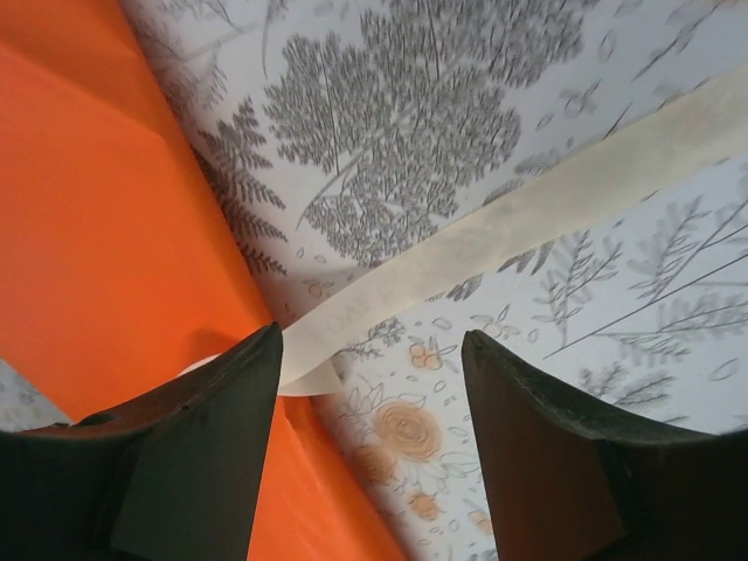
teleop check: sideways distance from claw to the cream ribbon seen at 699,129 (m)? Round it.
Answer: 0.11 meters to the right.
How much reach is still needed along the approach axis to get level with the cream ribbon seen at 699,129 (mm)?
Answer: That'd be 52 millimeters.
